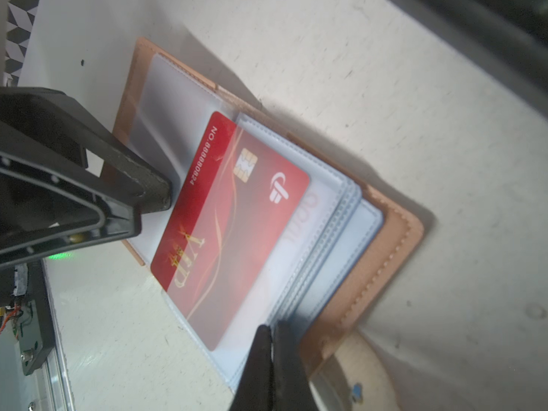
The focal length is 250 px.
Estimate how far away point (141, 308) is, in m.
0.155
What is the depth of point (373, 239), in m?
0.083
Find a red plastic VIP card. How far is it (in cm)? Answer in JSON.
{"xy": [243, 189], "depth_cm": 10.4}
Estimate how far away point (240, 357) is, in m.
0.105
